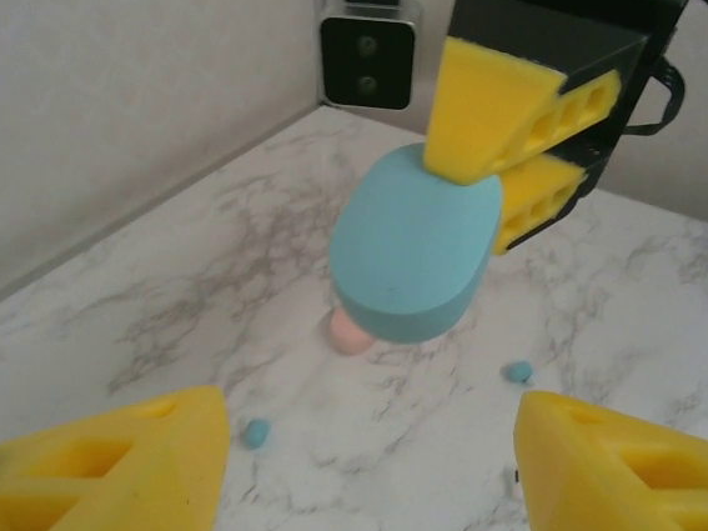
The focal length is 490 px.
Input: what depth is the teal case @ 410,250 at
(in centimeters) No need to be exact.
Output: Approximately 13 cm.
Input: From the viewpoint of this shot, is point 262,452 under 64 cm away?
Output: yep
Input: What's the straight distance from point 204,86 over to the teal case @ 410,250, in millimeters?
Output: About 599 mm, straight-line.
